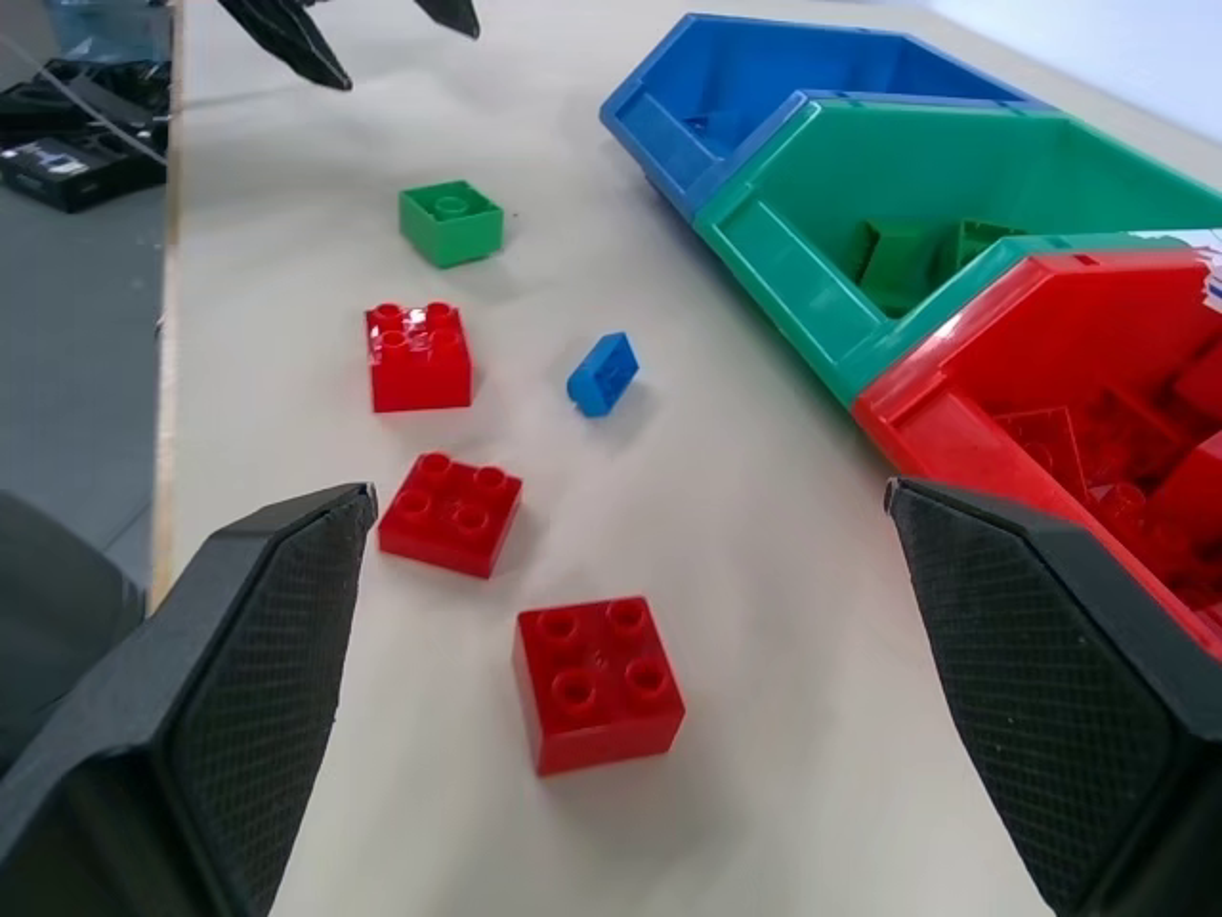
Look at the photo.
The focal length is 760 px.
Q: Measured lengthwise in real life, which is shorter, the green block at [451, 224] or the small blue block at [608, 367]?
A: The small blue block.
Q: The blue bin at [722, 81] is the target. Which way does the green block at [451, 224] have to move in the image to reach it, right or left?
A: Right.
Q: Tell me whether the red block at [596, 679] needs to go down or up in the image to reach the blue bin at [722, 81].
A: Up.
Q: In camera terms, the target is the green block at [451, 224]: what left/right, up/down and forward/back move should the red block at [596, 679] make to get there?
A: 5.7 cm to the left, 13.7 cm up, 13.2 cm forward.
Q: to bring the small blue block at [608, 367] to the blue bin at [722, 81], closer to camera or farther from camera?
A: Farther.
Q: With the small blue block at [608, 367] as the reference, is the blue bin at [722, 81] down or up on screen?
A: Up.
